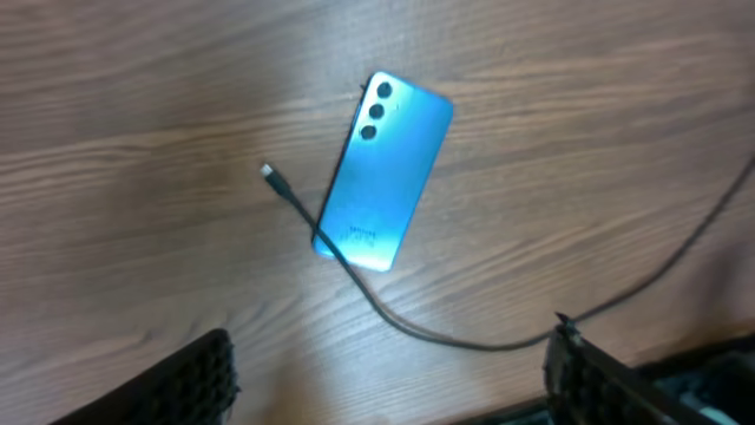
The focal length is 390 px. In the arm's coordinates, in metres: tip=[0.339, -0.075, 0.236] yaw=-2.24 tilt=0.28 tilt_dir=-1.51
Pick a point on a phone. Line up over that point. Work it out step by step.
Phone: pixel (402, 118)
Where the gripper would land: (318, 179)
Offset right in the image ≈ 0.068 m
Offset up in the image ≈ 0.049 m
Image right, in the arm's axes = (cos(yaw), sin(yaw)) = (cos(-2.24), sin(-2.24)) = (-0.620, -0.784)
Image up, in the arm's axes = (-sin(yaw), cos(yaw)) = (0.784, -0.620)
Move = offset right * image right + offset up * image up = 0.068 * (-0.620, -0.784) + 0.049 * (0.784, -0.620) = (-0.004, -0.084) m
New position = tip + move = (0.339, -0.075) + (-0.004, -0.084) = (0.335, -0.159) m
Distance to move = sqrt((-0.004)^2 + (-0.084)^2) = 0.084 m
Lined up before the move (within 0.02 m)? 0.084 >= 0.02, so no
